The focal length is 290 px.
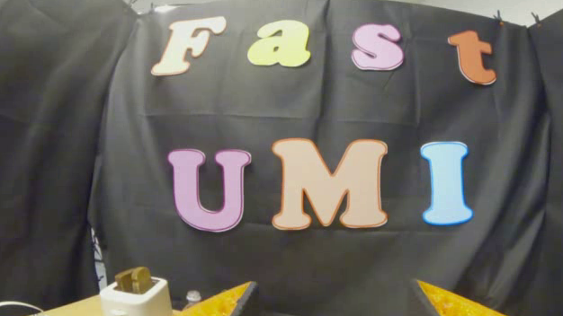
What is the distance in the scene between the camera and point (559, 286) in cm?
50.8

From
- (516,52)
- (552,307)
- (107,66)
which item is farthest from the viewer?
(107,66)

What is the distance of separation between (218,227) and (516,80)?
122.7 centimetres

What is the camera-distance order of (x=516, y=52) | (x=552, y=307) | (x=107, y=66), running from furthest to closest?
(x=107, y=66) → (x=516, y=52) → (x=552, y=307)

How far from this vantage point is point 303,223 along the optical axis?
0.851 metres

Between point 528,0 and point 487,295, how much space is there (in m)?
1.500

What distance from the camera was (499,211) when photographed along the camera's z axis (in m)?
0.710

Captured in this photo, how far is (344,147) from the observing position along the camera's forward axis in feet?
2.922

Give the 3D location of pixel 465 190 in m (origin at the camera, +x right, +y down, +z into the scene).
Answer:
(0.562, 0.114, 0.777)

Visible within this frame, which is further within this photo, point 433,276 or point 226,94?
point 226,94

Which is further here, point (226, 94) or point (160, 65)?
point (160, 65)

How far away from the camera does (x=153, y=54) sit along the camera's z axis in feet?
3.699

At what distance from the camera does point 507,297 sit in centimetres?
62.6

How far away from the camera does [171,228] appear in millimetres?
920

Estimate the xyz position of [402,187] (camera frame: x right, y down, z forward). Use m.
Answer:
(0.361, 0.100, 0.829)

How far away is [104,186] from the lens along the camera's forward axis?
3.283 ft

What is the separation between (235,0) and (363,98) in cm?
81.6

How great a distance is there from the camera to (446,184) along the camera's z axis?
79.6 centimetres

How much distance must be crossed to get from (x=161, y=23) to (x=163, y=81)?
0.416 metres

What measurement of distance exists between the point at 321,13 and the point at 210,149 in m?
0.748

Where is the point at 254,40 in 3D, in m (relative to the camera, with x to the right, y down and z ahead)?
(-0.124, -0.519, 1.063)

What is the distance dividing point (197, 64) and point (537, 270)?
1.518 m

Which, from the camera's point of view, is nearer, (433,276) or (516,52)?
(433,276)
